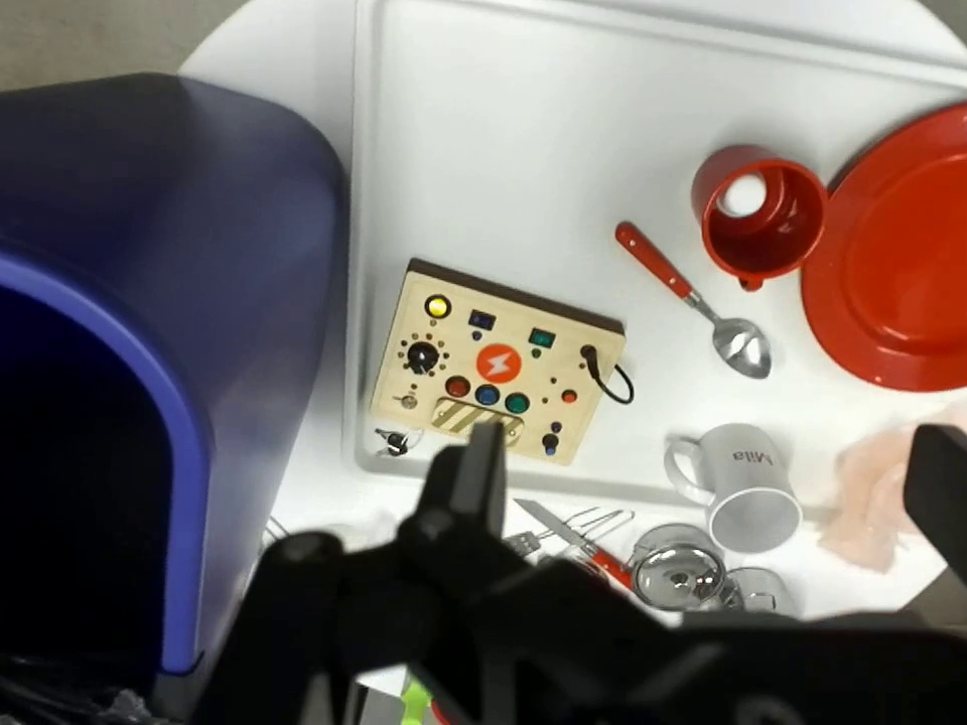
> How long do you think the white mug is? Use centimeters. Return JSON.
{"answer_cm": 12.0}
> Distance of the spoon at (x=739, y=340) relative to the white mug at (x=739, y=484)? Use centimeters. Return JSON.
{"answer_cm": 12.7}
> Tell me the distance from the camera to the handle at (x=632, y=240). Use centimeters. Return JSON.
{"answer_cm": 61.3}
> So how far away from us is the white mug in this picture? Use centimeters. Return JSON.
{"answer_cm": 64.5}
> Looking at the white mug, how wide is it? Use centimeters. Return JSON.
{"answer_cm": 8.3}
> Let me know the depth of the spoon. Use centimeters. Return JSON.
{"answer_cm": 65.9}
